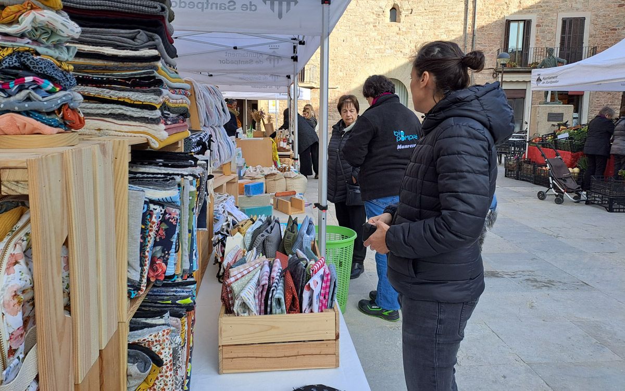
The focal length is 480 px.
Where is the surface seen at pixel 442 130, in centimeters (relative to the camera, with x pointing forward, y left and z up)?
(170, -46, 23)

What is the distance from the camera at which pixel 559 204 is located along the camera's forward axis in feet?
28.8

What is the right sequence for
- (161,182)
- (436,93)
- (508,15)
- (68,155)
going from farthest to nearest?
(508,15)
(436,93)
(161,182)
(68,155)

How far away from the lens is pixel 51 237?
87 cm

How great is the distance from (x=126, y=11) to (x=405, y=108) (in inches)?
98.9

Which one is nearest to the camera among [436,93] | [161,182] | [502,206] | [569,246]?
[161,182]

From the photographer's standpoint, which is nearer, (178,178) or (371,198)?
(178,178)

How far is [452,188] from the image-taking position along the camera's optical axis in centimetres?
160

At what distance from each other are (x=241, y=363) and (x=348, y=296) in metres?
2.13

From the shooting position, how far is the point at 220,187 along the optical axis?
4078mm

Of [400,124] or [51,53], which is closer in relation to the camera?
[51,53]

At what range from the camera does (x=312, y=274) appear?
2.31 metres

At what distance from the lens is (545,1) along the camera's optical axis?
2278cm

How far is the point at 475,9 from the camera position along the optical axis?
72.6ft

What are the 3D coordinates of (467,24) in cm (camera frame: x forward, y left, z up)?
(2239, -726, 800)

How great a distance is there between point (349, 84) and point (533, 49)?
959cm

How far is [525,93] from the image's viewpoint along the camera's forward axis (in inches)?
960

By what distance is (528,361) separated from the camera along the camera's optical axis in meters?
3.12

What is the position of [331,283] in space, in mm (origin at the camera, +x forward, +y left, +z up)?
(2307, -92, -426)

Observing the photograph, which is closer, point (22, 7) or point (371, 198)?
point (22, 7)

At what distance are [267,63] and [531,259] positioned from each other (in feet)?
13.9

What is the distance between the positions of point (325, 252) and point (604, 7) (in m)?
25.7

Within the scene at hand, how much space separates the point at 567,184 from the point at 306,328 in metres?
8.24
